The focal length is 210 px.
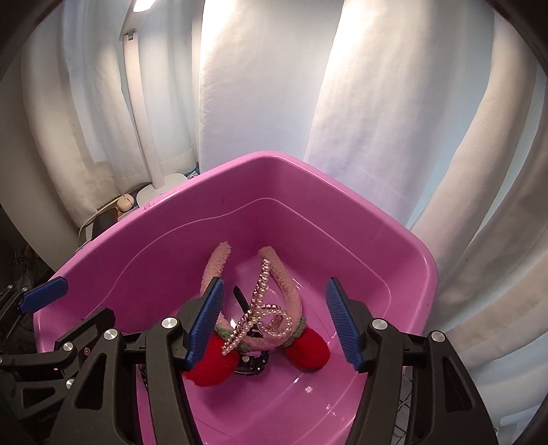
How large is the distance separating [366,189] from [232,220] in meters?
0.173

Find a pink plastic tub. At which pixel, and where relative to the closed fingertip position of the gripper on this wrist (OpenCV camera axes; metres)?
[342, 191], offset (0.071, -0.081, 0.082)

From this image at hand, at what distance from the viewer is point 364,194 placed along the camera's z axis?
0.214m

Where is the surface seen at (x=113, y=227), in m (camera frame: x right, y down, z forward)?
(-0.158, -0.007, 0.162)

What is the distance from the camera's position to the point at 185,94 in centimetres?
38.3

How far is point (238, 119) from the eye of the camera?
0.252m

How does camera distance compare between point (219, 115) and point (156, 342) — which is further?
point (219, 115)

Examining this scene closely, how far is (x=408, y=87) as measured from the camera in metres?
0.106

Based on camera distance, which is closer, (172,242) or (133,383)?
(133,383)

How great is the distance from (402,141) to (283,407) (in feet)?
1.117

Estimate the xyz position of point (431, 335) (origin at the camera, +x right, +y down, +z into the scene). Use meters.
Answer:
(0.064, 0.042, 0.061)

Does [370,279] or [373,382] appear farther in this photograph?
[370,279]

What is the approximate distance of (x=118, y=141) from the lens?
0.330m

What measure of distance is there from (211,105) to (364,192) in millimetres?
215

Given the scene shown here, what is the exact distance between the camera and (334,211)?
230mm

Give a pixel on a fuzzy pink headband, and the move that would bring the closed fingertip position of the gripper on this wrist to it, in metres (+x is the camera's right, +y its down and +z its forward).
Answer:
(291,291), offset (0.023, 0.047, 0.167)

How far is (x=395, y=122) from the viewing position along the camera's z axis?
136mm

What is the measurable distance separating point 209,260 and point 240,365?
149 mm

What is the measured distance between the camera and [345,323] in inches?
3.33
